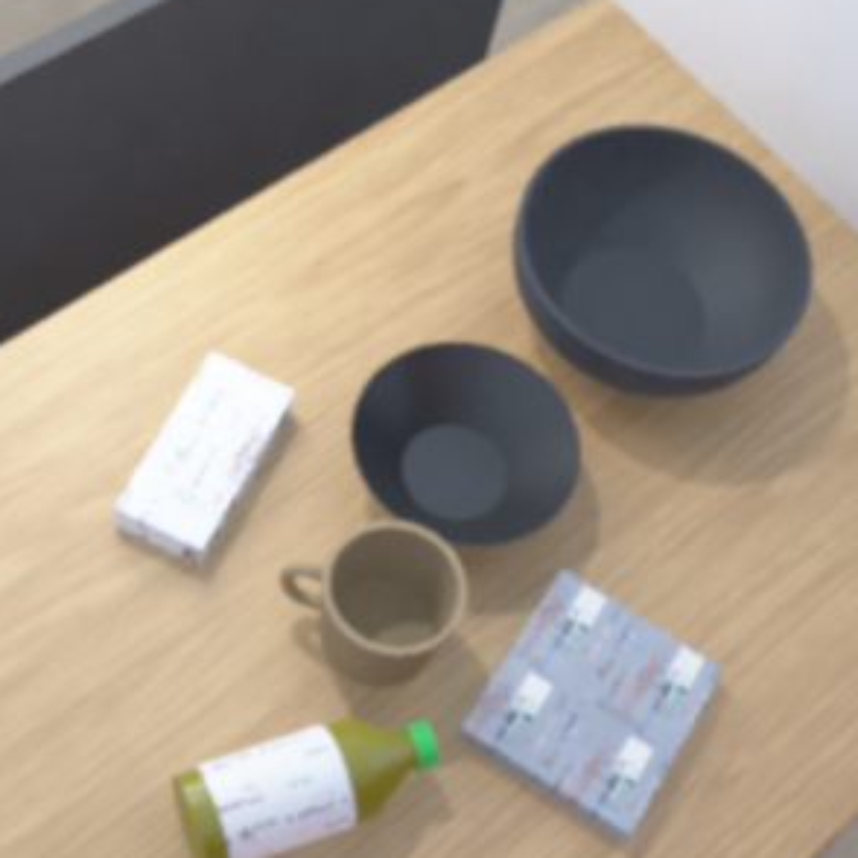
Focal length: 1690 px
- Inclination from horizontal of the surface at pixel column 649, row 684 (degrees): 0
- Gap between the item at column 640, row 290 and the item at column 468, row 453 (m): 0.024
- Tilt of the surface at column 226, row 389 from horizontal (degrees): 0
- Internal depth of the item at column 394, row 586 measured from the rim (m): 0.069
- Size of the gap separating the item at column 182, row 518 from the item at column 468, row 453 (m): 0.051
